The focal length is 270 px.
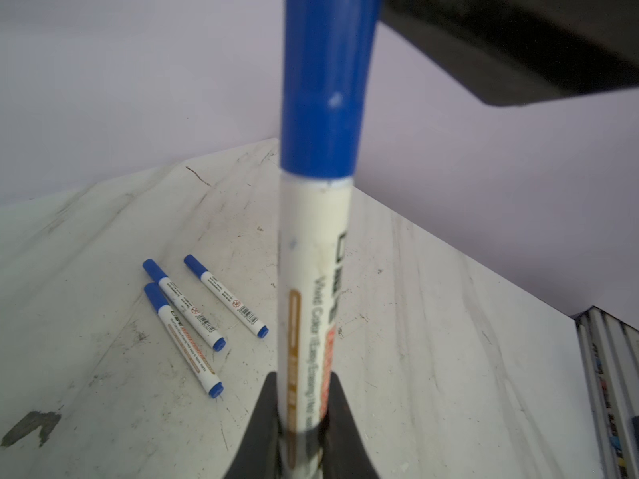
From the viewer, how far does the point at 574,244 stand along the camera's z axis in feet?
1.665

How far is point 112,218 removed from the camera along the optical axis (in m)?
0.353

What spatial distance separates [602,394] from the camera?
402 millimetres

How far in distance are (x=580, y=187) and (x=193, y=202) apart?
25.03 inches

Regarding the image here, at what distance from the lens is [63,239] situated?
12.17 inches

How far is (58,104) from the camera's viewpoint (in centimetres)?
31.6

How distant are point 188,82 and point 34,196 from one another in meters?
0.272

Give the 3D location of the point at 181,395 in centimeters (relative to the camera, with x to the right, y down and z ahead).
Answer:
(-12.5, 13.2, 23.9)

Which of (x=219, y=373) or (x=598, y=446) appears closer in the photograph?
(x=219, y=373)

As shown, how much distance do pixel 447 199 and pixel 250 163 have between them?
42.1 cm

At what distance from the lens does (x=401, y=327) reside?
1.215 feet

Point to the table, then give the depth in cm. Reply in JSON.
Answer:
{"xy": [445, 331], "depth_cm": 38.8}

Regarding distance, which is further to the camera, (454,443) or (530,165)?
(530,165)

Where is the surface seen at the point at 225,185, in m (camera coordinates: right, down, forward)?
(-0.172, -0.092, 0.481)

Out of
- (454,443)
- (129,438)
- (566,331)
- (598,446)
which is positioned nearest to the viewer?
(129,438)

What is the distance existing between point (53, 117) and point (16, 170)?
77 millimetres

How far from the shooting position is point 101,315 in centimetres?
26.4

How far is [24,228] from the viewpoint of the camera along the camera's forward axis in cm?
30.3
